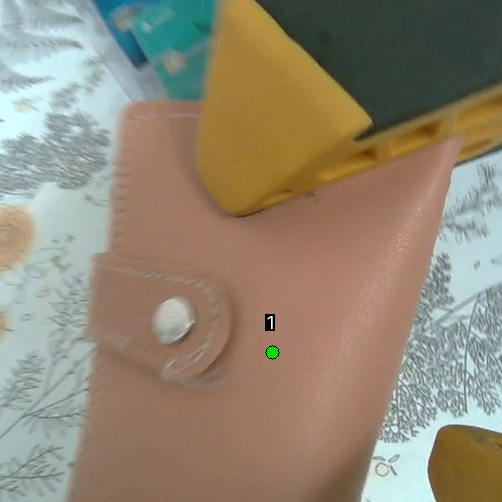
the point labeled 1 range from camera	9 centimetres
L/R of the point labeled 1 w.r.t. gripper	Right
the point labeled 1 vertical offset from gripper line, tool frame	2 centimetres up
